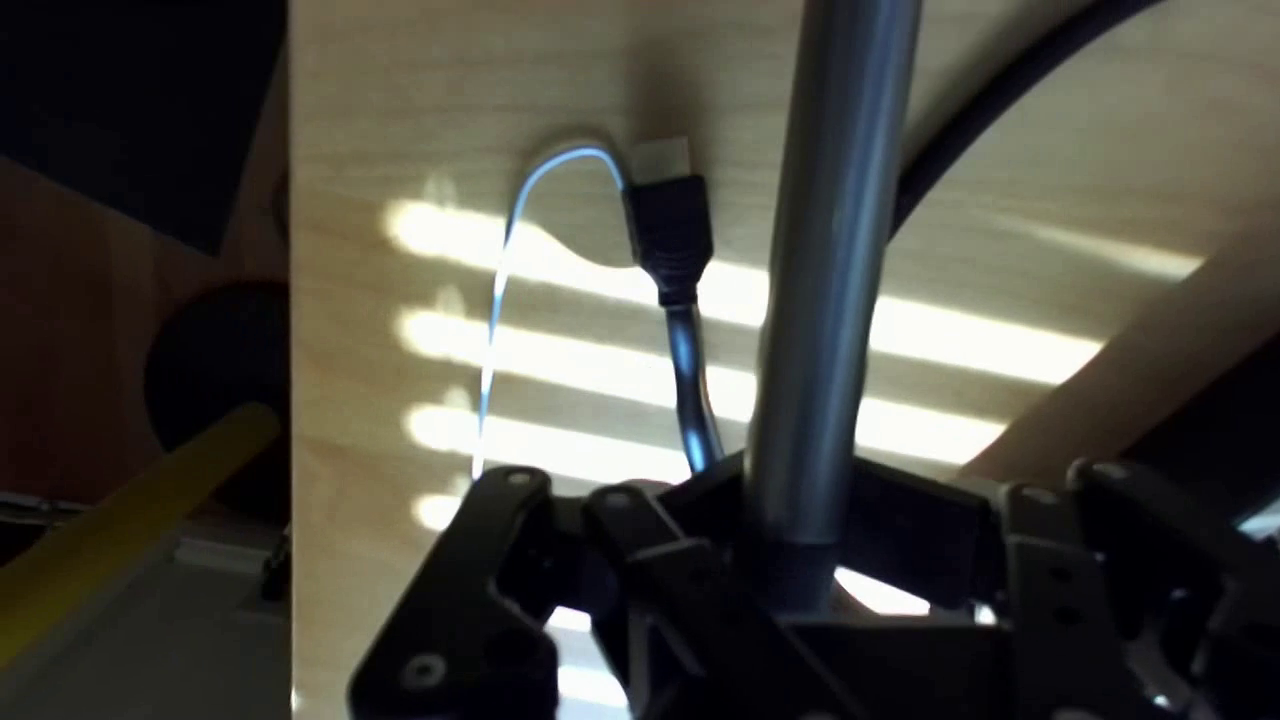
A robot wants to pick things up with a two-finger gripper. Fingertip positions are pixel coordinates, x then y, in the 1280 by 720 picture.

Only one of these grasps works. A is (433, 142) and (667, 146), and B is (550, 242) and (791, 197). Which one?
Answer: B

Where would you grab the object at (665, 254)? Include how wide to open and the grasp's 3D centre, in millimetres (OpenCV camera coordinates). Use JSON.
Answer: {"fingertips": [[564, 276], [788, 218]], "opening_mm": 59, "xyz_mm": [7, -30, 188]}

